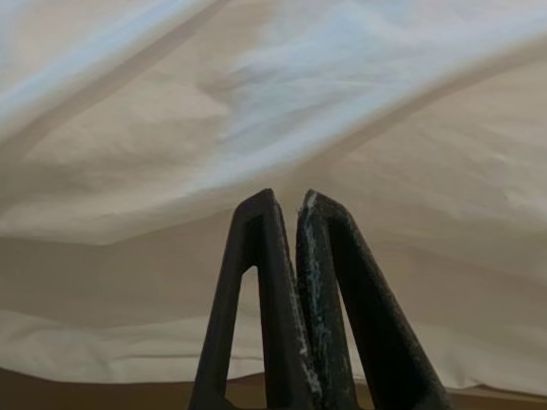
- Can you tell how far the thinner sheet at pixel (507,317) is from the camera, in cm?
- roughly 45 cm
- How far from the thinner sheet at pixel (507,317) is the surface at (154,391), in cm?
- roughly 35 cm
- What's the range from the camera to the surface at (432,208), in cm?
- roughly 35 cm
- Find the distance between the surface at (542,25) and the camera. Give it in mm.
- roughly 328 mm
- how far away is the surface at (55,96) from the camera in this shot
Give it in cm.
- roughly 35 cm
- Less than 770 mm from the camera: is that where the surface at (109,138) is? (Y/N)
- Y
